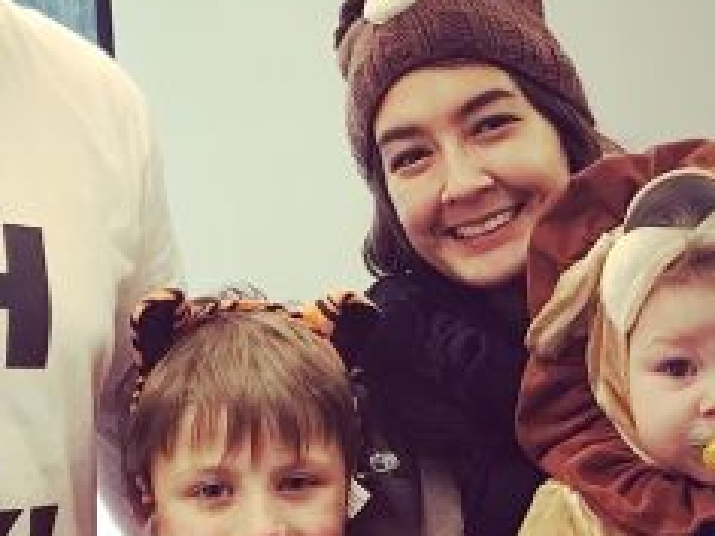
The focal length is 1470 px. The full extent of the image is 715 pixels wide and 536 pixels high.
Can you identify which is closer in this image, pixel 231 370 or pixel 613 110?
pixel 231 370

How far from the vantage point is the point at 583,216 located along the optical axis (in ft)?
4.13

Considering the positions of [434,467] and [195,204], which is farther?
[195,204]

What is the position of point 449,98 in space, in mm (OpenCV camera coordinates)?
(86, -159, 1369)

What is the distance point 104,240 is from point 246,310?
0.15m

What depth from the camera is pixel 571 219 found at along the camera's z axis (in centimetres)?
126

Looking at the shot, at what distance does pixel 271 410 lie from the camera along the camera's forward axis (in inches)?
48.4

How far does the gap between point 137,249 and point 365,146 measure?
247 millimetres

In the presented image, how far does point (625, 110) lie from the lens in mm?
4122

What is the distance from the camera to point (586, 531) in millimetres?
1208

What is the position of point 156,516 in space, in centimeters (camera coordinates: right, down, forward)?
(-17, 21, 128)

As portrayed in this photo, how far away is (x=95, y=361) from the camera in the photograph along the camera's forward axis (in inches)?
52.8

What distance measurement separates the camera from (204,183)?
3.66m

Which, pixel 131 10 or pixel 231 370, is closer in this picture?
pixel 231 370

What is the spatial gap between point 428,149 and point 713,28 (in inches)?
116

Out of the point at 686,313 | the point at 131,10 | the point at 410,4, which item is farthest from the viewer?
the point at 131,10

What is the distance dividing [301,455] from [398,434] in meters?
0.14

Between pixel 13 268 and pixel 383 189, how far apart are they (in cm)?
37

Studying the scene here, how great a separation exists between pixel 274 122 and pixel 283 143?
2.3 inches

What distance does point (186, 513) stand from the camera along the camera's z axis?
124 centimetres

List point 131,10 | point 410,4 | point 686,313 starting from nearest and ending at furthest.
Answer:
point 686,313 < point 410,4 < point 131,10

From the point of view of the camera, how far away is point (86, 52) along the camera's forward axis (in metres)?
1.46

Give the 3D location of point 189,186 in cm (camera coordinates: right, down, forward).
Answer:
(-42, -20, 365)
